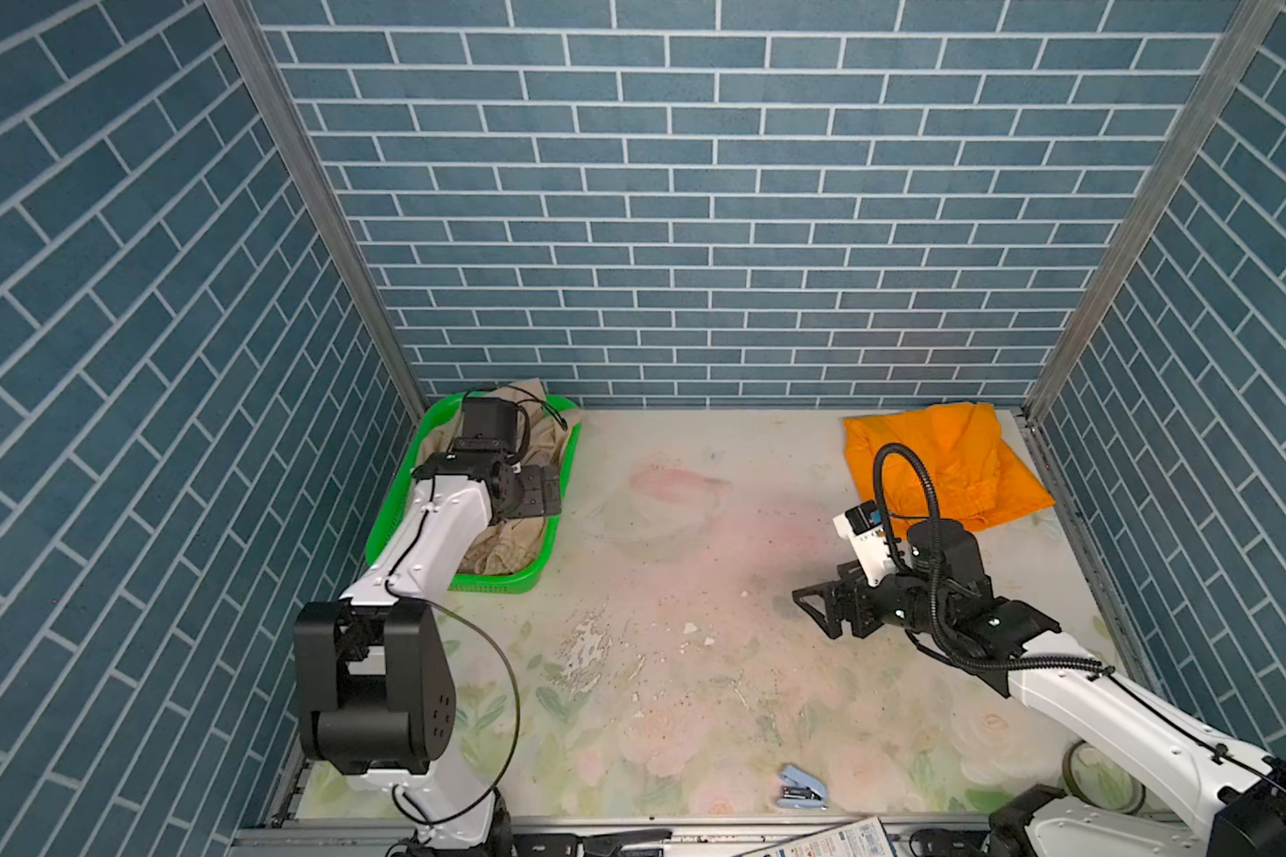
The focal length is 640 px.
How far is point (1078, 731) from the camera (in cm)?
53.6
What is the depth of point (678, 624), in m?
0.961
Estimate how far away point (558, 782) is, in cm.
82.1
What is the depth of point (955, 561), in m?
0.626
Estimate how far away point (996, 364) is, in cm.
120.9
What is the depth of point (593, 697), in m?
0.890
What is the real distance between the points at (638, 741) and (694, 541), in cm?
32.7
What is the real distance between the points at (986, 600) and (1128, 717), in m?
0.167
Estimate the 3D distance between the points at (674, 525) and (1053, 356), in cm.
76.5
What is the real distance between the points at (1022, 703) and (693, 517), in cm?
61.1
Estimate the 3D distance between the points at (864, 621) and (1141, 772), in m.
0.294
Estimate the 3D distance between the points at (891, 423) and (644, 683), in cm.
65.4
